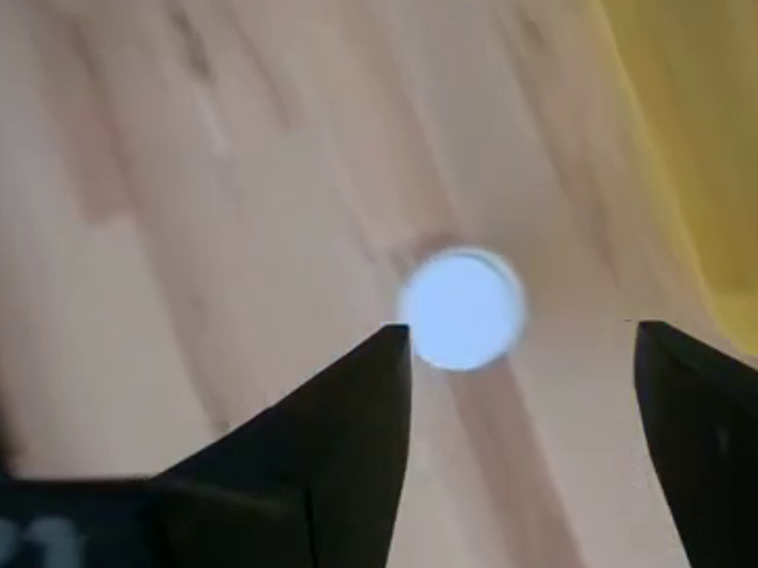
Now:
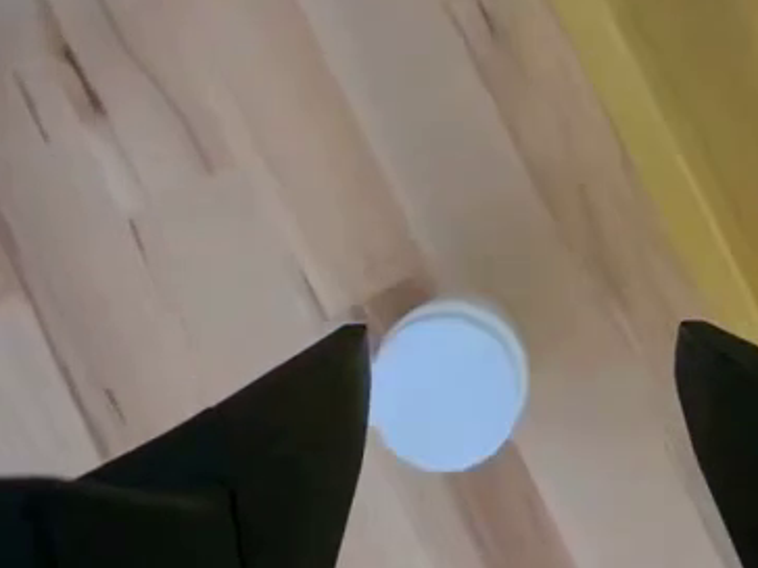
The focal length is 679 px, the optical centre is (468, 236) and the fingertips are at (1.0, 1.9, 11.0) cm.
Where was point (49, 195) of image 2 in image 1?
[158, 133]
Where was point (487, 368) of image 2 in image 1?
[493, 297]
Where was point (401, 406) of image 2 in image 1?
[425, 318]
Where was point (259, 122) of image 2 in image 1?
[330, 89]
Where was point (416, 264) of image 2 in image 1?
[447, 216]
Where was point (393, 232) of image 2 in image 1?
[430, 191]
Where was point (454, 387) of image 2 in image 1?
[465, 308]
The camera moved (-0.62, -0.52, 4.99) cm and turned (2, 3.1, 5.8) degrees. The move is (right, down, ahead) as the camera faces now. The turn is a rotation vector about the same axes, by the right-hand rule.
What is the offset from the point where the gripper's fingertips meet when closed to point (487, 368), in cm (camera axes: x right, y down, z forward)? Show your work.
In image 1: (493, 297)
Lens distortion: small
Without the rotation = (493, 297) rotated by (-2, -3.1, -5.8) degrees = (464, 320)
Shift in y = 320 - 368 = -48 px
Pixels from centre = 320 - 236 = 84 px
Depth = (focal length × move down - pixels from centre × move ahead) / shift = (679 × (-0.52) - 84 × 4.99) / (-48) = (-353.08 - 419.16) / (-48) = -772.24 / (-48) = 16.1 cm
Right of the camera = (x - centre x) × depth / focal length = (487 - 468) × 16.1 / 679 = 0.5 cm
Down from the camera = (y - centre y) × depth / focal length = (368 - 236) × 16.1 / 679 = 3.1 cm
From the fingertips = (right, down, depth) - fingertips = (0.5, 3.1, 16.1) - (1.0, 1.9, 11.0) = (-0.5, 1.2, 5.1) cm
Would the fingertips close on that exact spot? no
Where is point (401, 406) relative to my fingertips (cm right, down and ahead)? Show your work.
In image 1: (425, 318)
Lens distortion: small
Without the rotation = (425, 318) rotated by (-2, -3.1, -5.8) degrees = (398, 348)
Shift in y = 348 - 406 = -58 px
Pixels from centre = 348 - 236 = 112 px
Depth = (focal length × move down - pixels from centre × move ahead) / shift = (679 × (-0.52) - 112 × 4.99) / (-58) = (-353.08 - 558.88) / (-58) = -911.96 / (-58) = 15.7 cm
Right of the camera = (x - centre x) × depth / focal length = (401 - 468) × 15.7 / 679 = -1.5 cm
Down from the camera = (y - centre y) × depth / focal length = (406 - 236) × 15.7 / 679 = 3.9 cm
From the fingertips = (right, down, depth) - fingertips = (-1.5, 3.9, 15.7) - (1.0, 1.9, 11.0) = (-2.5, 2.0, 4.7) cm
Would the fingertips close on that exact spot? no
